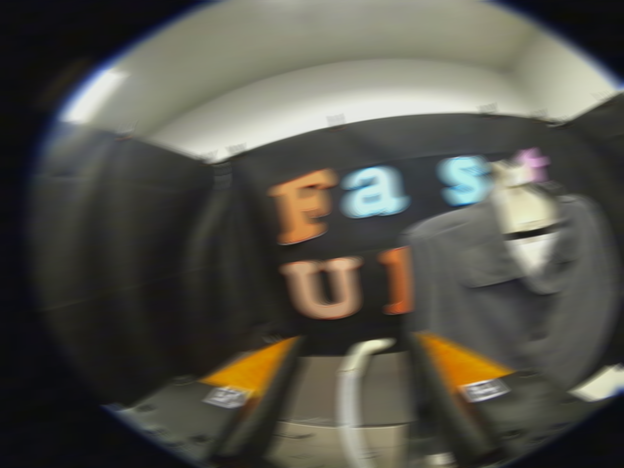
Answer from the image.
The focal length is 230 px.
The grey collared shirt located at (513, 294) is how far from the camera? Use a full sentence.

The estimated depth of the grey collared shirt located at (513, 294) from the camera is 8.7 inches.

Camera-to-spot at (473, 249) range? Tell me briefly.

The spot at (473, 249) sits 10.5 inches from the camera.

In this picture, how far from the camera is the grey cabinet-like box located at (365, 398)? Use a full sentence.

In camera coordinates, the grey cabinet-like box located at (365, 398) has a depth of 13.3 inches.

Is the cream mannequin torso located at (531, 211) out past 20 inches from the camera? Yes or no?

No.

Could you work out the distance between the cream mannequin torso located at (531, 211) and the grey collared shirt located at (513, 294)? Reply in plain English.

Straight-line distance, the cream mannequin torso located at (531, 211) to the grey collared shirt located at (513, 294): 6.3 inches.

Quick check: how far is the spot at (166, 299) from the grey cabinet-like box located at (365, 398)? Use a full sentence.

The vector from the spot at (166, 299) to the grey cabinet-like box located at (365, 398) has a length of 31.0 inches.

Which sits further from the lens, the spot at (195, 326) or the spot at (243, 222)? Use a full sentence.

Comparing the spot at (243, 222) with the spot at (195, 326), the object at greater depth is the spot at (243, 222).

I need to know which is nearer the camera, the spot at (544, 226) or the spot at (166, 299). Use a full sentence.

Weighing the spot at (544, 226) against the spot at (166, 299) for camera distance, the nearer is the spot at (544, 226).

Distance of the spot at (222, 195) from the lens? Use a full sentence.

The spot at (222, 195) lies at roughly 47.4 inches from the camera.

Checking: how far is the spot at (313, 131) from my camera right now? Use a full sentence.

Along the camera's viewing axis, the spot at (313, 131) is 42.6 inches out.

